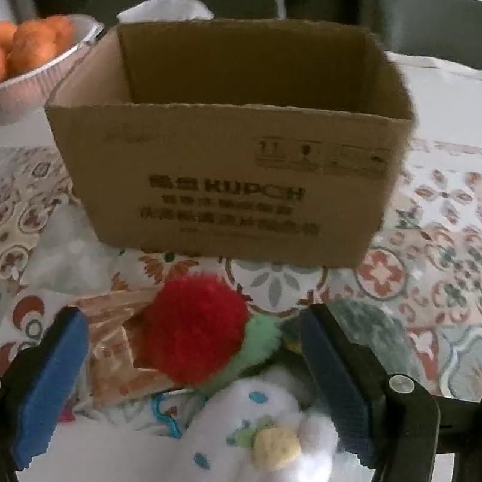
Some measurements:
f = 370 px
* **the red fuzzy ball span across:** 6.3 cm
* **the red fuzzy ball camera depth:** 21.6 cm
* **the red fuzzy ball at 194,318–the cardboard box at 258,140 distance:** 11.2 cm
